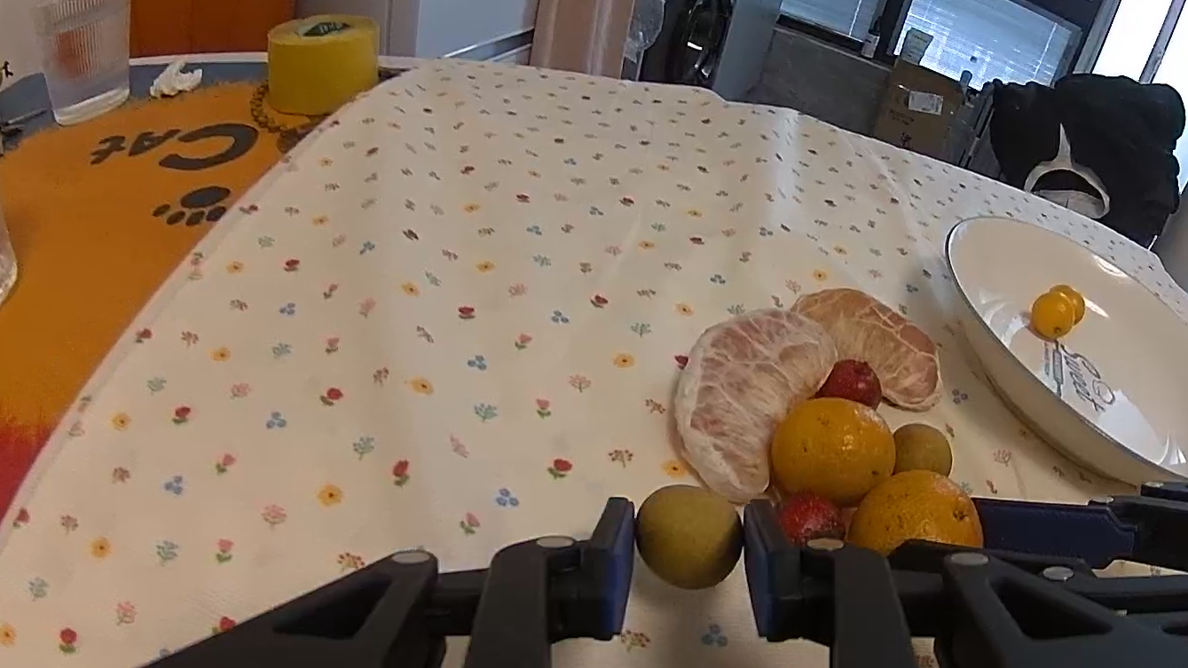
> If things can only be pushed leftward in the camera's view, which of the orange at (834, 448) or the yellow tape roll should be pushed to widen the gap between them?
The yellow tape roll
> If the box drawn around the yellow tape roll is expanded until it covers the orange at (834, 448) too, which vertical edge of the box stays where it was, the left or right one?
Left
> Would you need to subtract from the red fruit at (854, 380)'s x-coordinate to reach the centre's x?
Yes
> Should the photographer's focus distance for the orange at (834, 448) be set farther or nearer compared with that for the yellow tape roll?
Nearer
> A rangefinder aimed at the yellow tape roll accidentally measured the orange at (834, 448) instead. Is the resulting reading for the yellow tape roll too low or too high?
Too low
